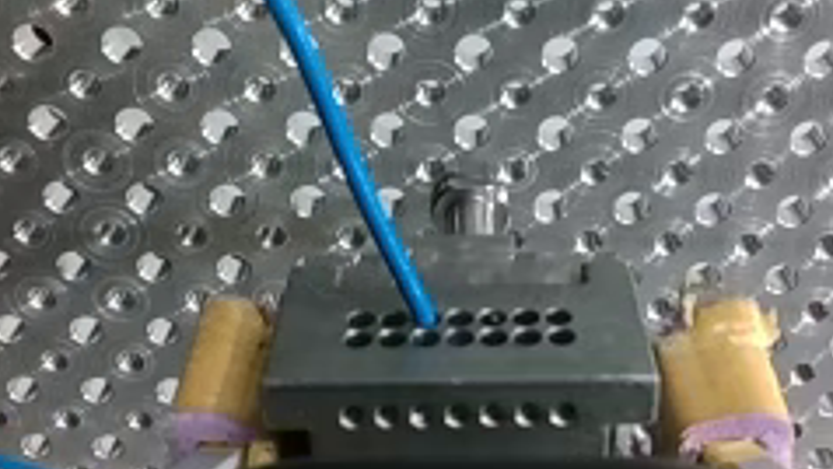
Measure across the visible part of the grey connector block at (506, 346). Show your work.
True size ~ 4.4 cm
Edges: (274, 346), (649, 346)
Size in pixels = 649 - 274 = 375 px
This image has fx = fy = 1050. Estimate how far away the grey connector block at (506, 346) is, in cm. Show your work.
Depth = focal length * true size / size in pixels = 1050 * 4.4 / 375 = 12.3 cm
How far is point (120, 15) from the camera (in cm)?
23.8
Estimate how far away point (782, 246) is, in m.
0.266
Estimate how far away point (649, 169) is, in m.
0.256
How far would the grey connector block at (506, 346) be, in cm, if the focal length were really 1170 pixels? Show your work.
Depth = focal length * true size / size in pixels = 1170 * 4.4 / 375 = 13.7 cm
